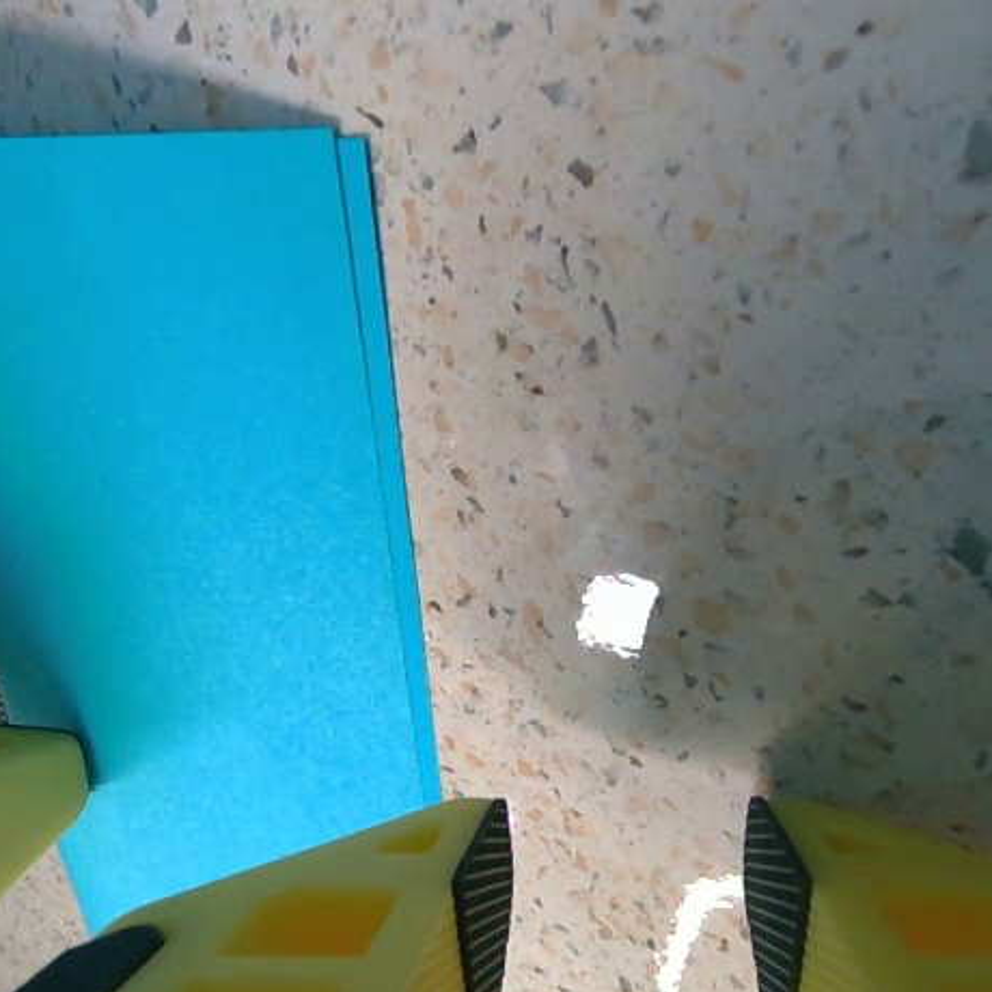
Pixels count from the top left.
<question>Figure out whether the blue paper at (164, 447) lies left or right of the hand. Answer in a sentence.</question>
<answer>For alignment with the blue paper at (164, 447), the direction of travel is left.</answer>
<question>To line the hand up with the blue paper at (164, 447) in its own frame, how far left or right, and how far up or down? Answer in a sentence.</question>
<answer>The alignment correction needed for the blue paper at (164, 447) in the end effector's frame is 0.065 m left and 0.030 m up.</answer>
